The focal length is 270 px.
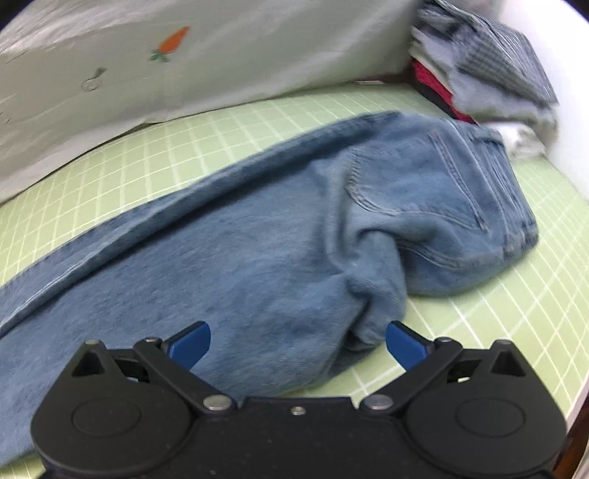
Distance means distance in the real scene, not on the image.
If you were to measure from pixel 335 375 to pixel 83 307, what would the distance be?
0.748 ft

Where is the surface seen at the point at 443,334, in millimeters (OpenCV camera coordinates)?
(129, 67, 219)

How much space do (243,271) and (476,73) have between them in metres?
0.441

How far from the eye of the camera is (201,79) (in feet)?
1.158

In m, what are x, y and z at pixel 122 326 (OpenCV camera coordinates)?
(-0.147, 0.054, 0.184)

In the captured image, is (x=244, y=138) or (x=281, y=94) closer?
(x=244, y=138)

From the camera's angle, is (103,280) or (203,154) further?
(203,154)

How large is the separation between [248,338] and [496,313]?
0.249m

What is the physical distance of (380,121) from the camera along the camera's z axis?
0.300 m

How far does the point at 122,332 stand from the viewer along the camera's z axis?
0.595ft

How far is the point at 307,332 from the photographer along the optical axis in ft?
0.589

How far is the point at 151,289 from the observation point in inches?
8.17

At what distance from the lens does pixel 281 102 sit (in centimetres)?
45.1

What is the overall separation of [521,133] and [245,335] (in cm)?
55.7

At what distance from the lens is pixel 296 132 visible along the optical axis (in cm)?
38.9

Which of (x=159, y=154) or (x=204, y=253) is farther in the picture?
(x=159, y=154)

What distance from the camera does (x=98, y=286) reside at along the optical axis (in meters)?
0.203
